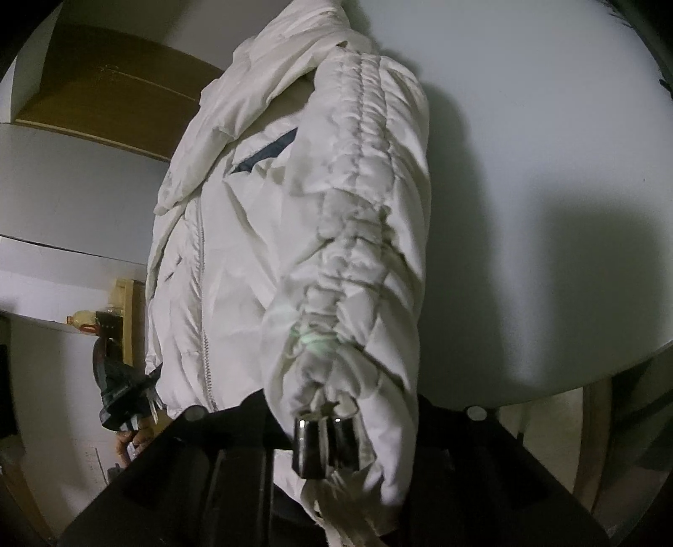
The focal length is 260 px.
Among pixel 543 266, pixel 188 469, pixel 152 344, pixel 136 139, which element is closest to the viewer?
pixel 188 469

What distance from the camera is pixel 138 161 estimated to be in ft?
2.548

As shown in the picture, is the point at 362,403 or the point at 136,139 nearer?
the point at 362,403

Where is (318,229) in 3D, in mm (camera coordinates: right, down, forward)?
(-6, -15, 82)

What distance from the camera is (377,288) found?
0.243 feet

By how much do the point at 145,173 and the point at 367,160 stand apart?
1.144 m

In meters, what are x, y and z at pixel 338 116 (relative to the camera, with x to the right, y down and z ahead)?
(0.001, -0.068, 0.094)

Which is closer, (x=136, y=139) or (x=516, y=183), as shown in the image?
(x=516, y=183)

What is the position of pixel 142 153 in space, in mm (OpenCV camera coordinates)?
(-843, -538, 800)

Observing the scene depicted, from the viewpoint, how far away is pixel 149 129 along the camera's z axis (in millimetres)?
828

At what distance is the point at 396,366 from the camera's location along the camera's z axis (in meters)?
0.067

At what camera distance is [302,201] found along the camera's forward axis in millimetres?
89

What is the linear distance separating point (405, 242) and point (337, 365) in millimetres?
44

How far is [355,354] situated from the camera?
6.7cm

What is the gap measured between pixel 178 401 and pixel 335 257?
11.77 inches

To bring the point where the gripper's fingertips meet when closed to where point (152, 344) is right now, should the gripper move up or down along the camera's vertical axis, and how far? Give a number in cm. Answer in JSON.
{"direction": "down", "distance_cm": 8.4}

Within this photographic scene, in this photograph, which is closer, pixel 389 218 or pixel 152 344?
pixel 389 218

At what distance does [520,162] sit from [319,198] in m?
0.103

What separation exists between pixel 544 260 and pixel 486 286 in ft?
0.105

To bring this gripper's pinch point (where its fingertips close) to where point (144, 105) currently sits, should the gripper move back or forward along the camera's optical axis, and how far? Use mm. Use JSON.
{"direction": "forward", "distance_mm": 680}

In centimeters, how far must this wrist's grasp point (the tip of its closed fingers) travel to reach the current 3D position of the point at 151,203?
105.0

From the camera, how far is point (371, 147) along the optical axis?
88mm

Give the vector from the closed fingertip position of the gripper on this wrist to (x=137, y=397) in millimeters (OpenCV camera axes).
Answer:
(-316, 155, 159)

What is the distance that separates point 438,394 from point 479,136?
14.0 centimetres

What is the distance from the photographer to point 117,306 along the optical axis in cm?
79.1

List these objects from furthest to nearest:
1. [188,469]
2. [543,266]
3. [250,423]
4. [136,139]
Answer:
[136,139], [543,266], [250,423], [188,469]

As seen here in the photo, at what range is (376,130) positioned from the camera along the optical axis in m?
0.090
